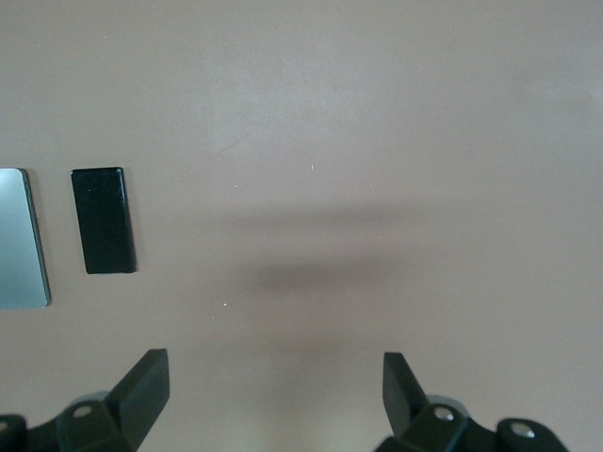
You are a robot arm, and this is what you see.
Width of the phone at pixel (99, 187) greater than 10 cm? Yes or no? No.
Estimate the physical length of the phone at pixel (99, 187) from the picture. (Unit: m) 0.157
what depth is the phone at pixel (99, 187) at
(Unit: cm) 52.6
